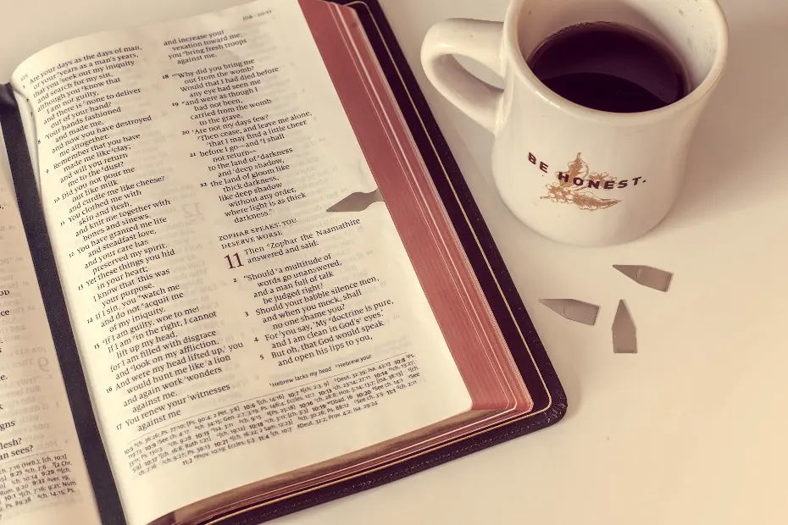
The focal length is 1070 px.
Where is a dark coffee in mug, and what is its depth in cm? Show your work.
Location: (610, 68)
Opposite edges: (532, 54), (688, 81)
Apparent size = √((688 − 532)² + (81 − 54)²) = 158 px
True size ≈ 7.1 cm
Depth = focal length × true size ÷ apparent size = 1070 × 7.1 ÷ 158 = 48.1 cm
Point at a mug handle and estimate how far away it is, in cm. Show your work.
Location: (459, 77)
Opposite edges: (450, 19), (493, 133)
Apparent size = √((493 − 450)² + (133 − 19)²) = 122 px
True size ≈ 5.4 cm
Depth = focal length × true size ÷ apparent size = 1070 × 5.4 ÷ 122 = 47.4 cm
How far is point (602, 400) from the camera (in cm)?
48.5
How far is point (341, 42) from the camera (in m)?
0.552
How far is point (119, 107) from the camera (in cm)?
52.1
